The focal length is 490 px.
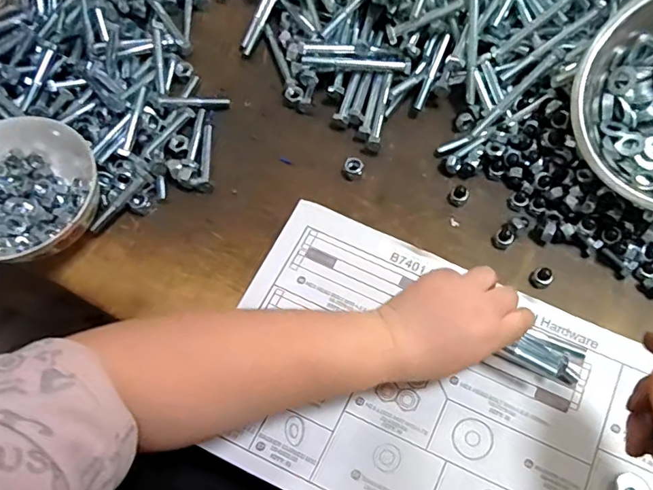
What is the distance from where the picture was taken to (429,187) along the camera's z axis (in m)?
0.471

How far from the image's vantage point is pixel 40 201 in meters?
0.470

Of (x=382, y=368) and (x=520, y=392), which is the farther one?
(x=520, y=392)

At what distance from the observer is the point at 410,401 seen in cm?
37.3

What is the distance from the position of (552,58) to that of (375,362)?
334 mm

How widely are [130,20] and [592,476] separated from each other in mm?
613

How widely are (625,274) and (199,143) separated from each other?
0.412m

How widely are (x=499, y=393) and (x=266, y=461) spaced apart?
18.7cm

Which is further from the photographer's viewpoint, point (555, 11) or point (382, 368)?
point (555, 11)

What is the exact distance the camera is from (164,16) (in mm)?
580

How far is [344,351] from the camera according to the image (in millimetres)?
315

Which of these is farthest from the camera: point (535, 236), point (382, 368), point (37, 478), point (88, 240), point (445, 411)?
point (88, 240)

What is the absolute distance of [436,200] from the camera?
0.463 m

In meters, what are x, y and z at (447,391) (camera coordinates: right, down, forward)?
(0.097, 0.117, 0.371)

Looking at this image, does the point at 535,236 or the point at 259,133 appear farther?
the point at 259,133

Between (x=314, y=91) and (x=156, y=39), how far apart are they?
0.536 ft

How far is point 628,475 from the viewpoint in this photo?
33.2 cm

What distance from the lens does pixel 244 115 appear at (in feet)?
1.738

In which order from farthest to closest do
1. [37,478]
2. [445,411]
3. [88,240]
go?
1. [88,240]
2. [445,411]
3. [37,478]

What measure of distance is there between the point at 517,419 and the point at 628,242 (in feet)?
0.593

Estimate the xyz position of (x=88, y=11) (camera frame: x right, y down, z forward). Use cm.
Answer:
(-22.8, -22.4, 54.6)

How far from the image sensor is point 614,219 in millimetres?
406

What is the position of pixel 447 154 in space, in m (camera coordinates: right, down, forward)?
(0.118, -0.084, 0.475)
